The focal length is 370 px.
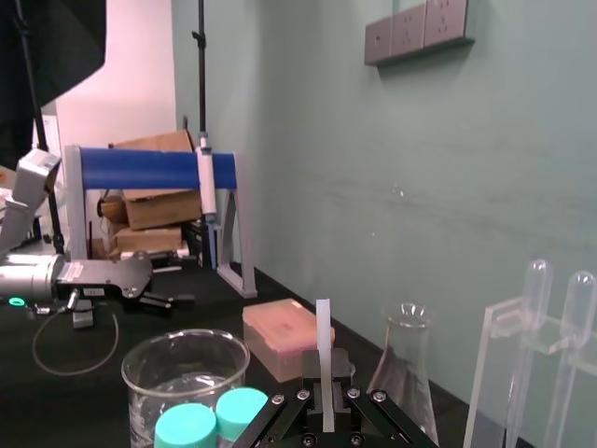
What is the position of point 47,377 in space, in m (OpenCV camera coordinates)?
(-0.309, 0.179, 0.440)

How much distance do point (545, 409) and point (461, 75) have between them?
0.598 m

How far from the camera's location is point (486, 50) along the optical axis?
641mm

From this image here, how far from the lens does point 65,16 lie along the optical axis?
1.094 meters

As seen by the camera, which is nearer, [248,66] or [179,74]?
[248,66]

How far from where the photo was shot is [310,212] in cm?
117.8

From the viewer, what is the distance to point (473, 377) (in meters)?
0.723

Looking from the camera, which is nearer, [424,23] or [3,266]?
[3,266]

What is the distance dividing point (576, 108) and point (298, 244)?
861 mm

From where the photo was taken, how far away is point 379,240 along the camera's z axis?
92.0cm

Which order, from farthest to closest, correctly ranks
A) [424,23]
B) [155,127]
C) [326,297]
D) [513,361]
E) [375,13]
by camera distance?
[155,127], [326,297], [375,13], [424,23], [513,361]

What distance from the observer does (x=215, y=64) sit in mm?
1790

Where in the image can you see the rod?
(324,359)

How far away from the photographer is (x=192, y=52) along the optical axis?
2.150 meters

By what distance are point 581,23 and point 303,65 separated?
2.488 feet

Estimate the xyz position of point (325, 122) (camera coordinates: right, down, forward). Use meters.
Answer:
(0.066, -0.311, 1.065)

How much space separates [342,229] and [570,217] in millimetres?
569

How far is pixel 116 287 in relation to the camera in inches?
16.17
